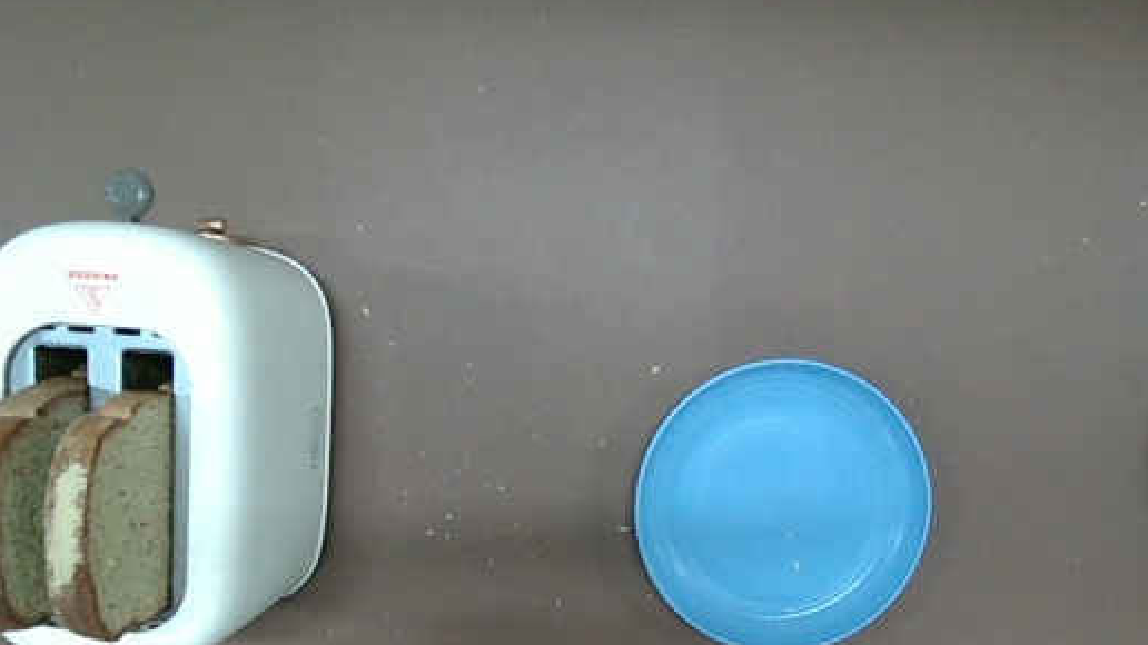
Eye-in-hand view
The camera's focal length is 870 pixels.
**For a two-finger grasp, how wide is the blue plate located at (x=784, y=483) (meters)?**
0.198

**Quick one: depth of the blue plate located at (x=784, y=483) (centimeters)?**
58.8

